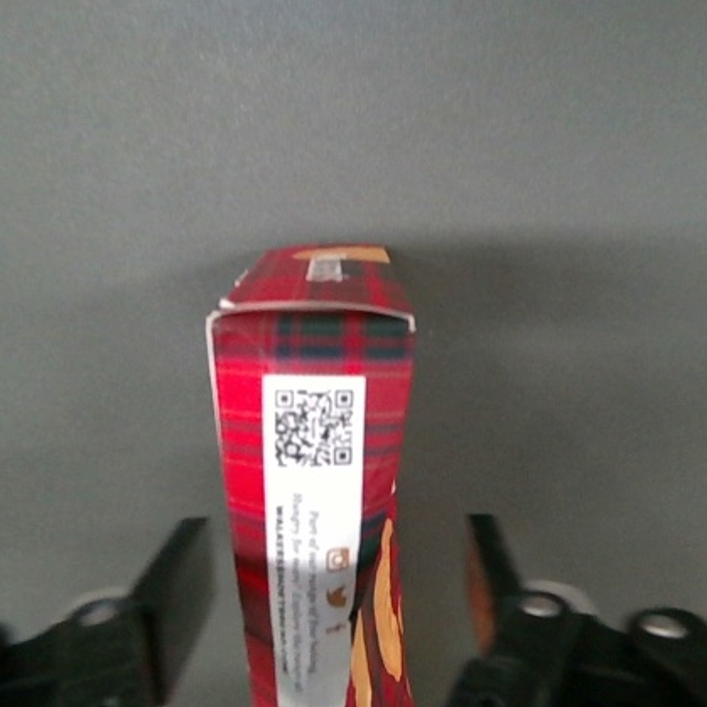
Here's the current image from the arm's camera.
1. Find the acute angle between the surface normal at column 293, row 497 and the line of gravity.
1 degree
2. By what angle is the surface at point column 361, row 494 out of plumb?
64 degrees
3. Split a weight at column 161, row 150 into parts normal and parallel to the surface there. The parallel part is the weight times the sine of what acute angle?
0 degrees
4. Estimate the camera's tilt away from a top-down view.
16 degrees
